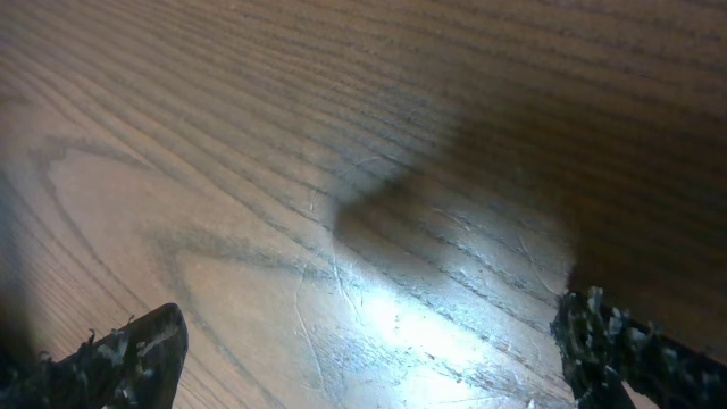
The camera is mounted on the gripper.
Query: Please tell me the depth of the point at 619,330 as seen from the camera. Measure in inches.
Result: about 2.9 in
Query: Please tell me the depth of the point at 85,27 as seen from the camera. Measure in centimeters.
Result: about 17.4 cm
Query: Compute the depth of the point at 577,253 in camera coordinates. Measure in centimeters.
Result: about 9.8 cm
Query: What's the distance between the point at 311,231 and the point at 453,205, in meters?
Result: about 0.053 m
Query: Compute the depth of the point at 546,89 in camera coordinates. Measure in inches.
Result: about 3.7 in
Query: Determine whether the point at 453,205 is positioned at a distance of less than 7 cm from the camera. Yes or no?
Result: no
